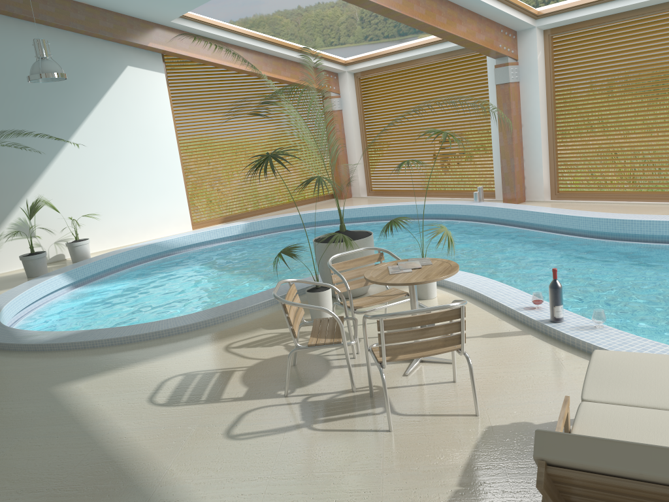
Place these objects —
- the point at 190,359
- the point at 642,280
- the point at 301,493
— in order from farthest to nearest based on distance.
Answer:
the point at 642,280 > the point at 190,359 > the point at 301,493

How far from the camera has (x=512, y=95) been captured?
34.0 feet

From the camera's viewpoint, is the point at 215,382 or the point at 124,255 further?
the point at 124,255

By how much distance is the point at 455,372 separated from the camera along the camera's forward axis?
3.98 m

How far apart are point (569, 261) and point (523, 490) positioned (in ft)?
17.4

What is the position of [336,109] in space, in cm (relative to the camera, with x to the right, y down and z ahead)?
(4, -346, 1417)

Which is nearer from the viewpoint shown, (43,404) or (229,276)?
(43,404)

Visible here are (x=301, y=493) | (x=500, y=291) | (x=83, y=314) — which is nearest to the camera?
(x=301, y=493)

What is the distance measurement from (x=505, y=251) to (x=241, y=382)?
207 inches

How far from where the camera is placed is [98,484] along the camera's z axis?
130 inches

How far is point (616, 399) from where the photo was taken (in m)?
2.69

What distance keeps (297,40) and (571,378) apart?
1700cm

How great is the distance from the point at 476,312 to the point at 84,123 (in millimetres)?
8662

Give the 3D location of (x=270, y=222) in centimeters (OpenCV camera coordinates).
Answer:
(-137, -61, 1235)

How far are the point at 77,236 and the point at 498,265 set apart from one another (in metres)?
7.38

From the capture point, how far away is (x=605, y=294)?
6.13m

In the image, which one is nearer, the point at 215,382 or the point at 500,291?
the point at 215,382

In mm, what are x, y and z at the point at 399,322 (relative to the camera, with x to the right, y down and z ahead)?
(385, 423, 3428)

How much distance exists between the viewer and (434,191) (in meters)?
12.9

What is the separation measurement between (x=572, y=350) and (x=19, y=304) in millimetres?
7156

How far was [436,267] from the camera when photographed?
167 inches

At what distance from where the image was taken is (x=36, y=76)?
7.76 meters

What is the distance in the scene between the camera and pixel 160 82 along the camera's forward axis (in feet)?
38.3
